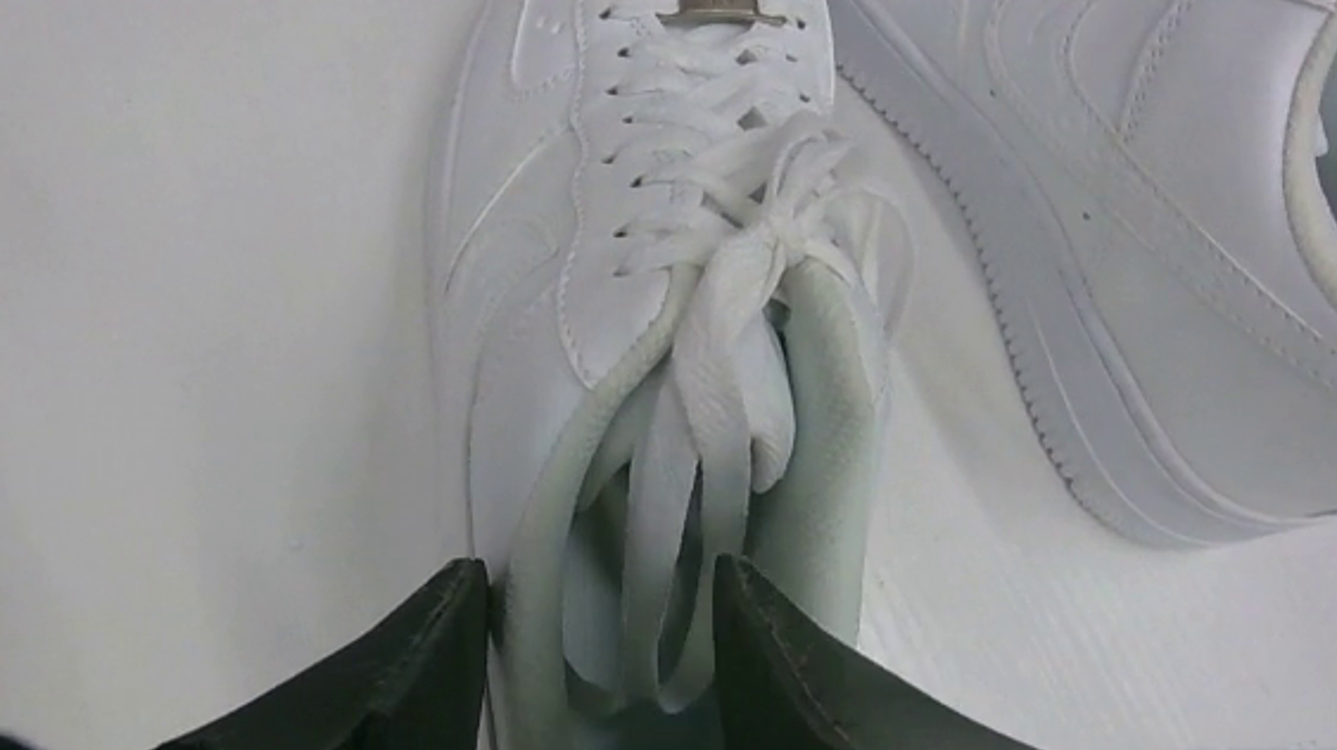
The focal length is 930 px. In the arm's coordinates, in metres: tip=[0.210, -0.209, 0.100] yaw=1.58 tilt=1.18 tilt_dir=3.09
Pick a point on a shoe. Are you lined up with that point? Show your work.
Shoe: pixel (1105, 62)
Where the gripper would land if it went straight down: (597, 581)
Gap right in the image ≈ 0.115 m
Gap up in the image ≈ 0.120 m
Image right, in the arm's axes = (cos(yaw), sin(yaw)) = (cos(1.58), sin(1.58)) = (-0.009, 1.000)
Image up, in the arm's axes = (-sin(yaw), cos(yaw)) = (-1.000, -0.009)
Move = gap right * image right + gap up * image up = 0.115 * (-0.009, 1.000) + 0.120 * (-1.000, -0.009) = (-0.121, 0.114) m
New position = tip + move = (0.210, -0.209) + (-0.121, 0.114) = (0.089, -0.095) m
Length of the move = sqrt((-0.121)^2 + 0.114^2) = 0.166 m
Lined up (within 0.02 m)? 0.166 >= 0.02, so no
